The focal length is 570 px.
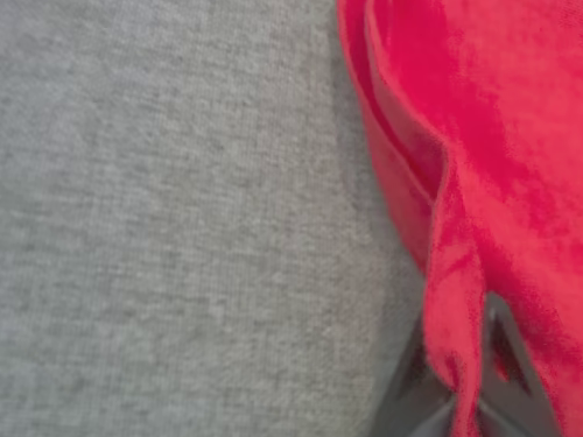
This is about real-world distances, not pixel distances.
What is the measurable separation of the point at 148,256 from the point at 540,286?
0.221ft

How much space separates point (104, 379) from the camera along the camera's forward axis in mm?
84

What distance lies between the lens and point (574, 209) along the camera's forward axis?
109 millimetres

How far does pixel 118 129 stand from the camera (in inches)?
3.91

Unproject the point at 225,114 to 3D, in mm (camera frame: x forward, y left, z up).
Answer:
(103, 10, 17)

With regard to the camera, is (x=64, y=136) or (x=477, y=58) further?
(x=477, y=58)

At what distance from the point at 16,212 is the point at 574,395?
93 mm

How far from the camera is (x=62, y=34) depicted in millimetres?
105

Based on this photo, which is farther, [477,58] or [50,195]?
[477,58]

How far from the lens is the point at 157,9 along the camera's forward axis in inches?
4.36

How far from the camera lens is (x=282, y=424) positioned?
83 millimetres

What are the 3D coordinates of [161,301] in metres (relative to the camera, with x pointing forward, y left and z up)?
(0.089, 0.018, -0.012)

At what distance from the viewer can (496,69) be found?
12.0cm

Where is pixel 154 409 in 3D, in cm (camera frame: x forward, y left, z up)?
(8.3, 1.8, -2.6)

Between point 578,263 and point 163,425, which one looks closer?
point 163,425

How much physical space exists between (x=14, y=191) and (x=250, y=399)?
0.044 metres

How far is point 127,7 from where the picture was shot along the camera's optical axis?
11.0 cm

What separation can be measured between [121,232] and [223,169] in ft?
0.059

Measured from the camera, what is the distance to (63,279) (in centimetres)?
8.8

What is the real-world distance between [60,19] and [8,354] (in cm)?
5.5
